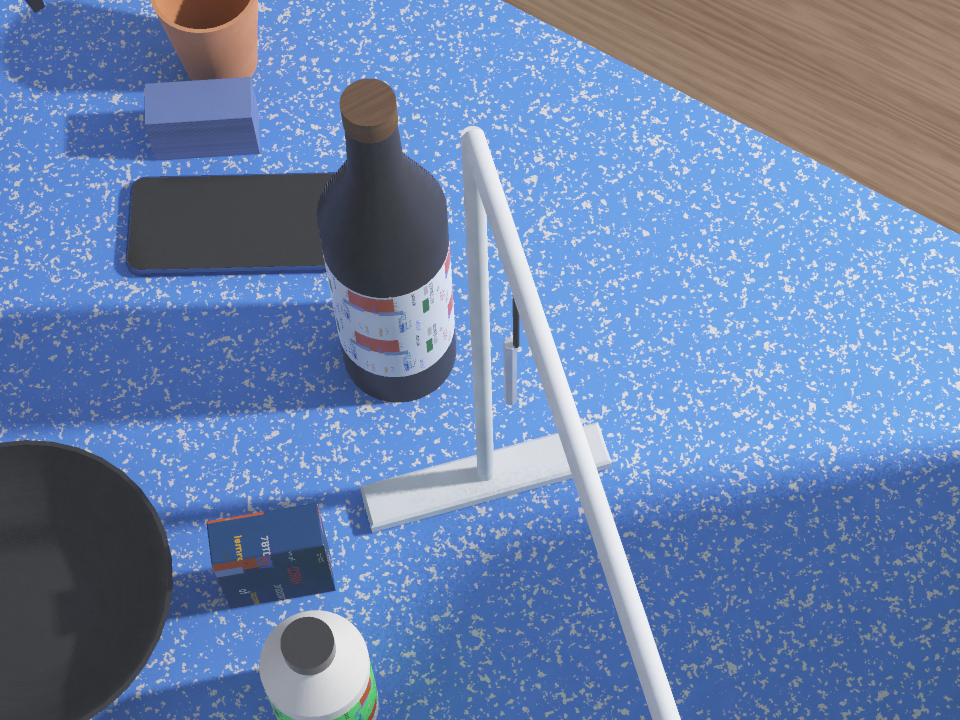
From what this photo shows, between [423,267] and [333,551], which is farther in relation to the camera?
[333,551]

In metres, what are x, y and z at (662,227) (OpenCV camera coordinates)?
(0.126, -0.091, 1.317)

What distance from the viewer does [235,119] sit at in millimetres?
1307

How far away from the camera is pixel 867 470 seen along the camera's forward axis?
1.24 metres

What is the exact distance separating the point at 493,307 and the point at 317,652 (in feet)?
1.06

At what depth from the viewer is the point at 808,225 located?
51.81 inches

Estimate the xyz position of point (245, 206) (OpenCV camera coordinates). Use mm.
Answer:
(-162, -106, 1321)

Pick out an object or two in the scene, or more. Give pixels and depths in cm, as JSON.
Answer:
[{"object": "box", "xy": [271, 555], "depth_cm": 113.2}, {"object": "block", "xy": [202, 118], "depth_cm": 130.6}]

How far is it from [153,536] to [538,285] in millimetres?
312

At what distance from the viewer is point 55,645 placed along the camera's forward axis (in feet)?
3.91

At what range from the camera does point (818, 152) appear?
2281 millimetres

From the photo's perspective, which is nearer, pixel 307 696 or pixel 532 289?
pixel 532 289

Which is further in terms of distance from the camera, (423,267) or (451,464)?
(451,464)

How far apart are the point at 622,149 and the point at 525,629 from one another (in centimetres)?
35.7

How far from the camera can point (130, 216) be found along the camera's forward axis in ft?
4.33

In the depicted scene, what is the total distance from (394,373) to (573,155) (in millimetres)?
229

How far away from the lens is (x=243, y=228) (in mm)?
1313

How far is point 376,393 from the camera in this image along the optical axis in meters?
1.26
